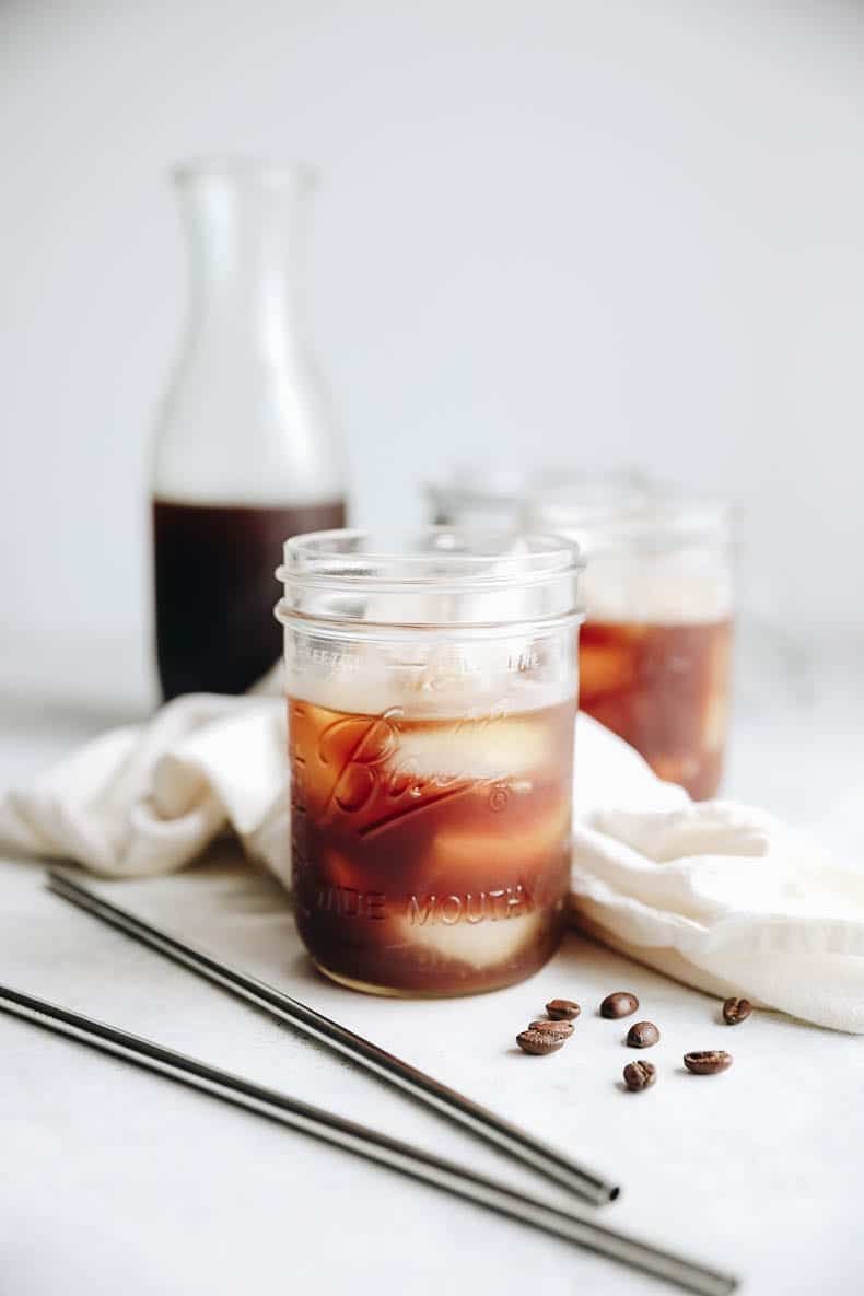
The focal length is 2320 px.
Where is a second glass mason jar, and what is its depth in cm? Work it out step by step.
Position in the image: (429, 754)
Edge pixels: (433, 527), (433, 994)
Apparent span = 994 - 527 = 467 px
True span ~ 13.2 cm
Depth = focal length * true span / apparent span = 2320 * 13.2 / 467 = 65.6 cm
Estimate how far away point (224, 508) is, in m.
0.917
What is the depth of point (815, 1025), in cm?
65.0
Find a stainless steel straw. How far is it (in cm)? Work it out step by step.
Position in the image: (348, 1043)
Edge pixels: (48, 873), (616, 1195)
Apparent span = sqrt((616 - 48)**2 + (1195 - 873)**2) = 653 px
True span ~ 17.4 cm
Depth = focal length * true span / apparent span = 2320 * 17.4 / 653 = 61.8 cm
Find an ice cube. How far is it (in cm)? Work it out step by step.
Position in the image: (473, 938)
Edge pixels: (395, 941), (539, 936)
Apparent span = sqrt((539 - 395)**2 + (941 - 936)**2) = 144 px
True span ~ 4.1 cm
Depth = focal length * true span / apparent span = 2320 * 4.1 / 144 = 66.1 cm
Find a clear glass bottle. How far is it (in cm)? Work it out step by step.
Position in the image: (237, 433)
Edge pixels: (218, 690), (253, 165)
Apparent span = sqrt((253 - 218)**2 + (690 - 165)**2) = 526 px
True span ~ 21.0 cm
Depth = focal length * true span / apparent span = 2320 * 21.0 / 526 = 92.6 cm
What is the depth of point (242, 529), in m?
0.916
